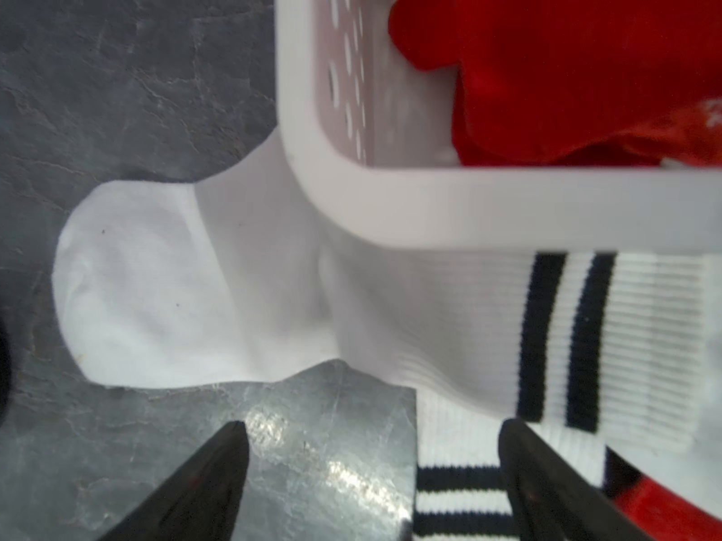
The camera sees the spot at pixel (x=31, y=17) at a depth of 14 cm.
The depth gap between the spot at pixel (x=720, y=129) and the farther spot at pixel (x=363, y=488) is 4 cm.
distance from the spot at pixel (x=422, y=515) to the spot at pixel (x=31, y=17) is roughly 27 cm
